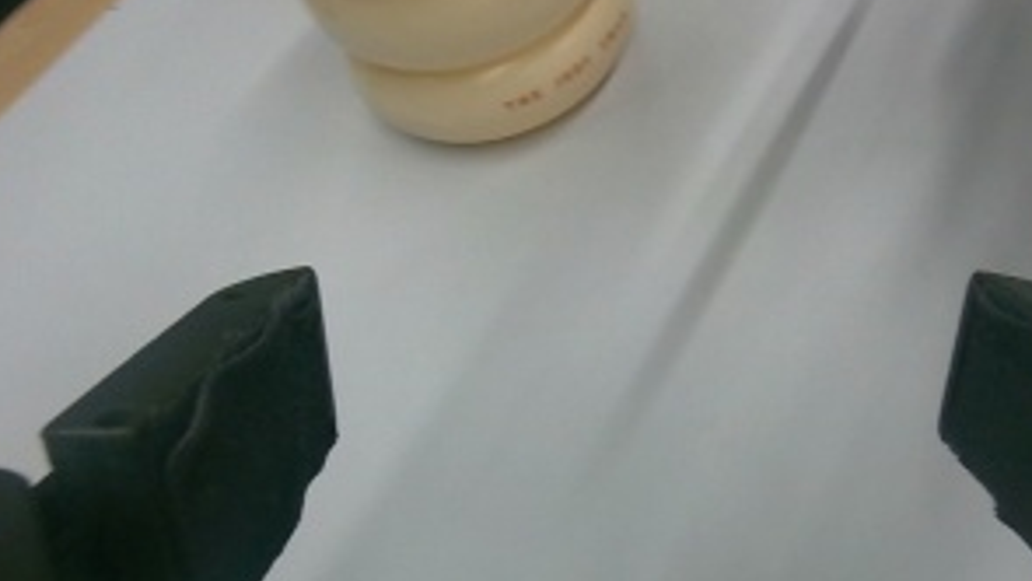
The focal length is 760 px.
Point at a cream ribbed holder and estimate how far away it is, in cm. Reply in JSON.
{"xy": [477, 12], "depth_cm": 21.3}
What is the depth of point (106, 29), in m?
0.346
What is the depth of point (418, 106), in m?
0.245
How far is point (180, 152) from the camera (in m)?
0.297
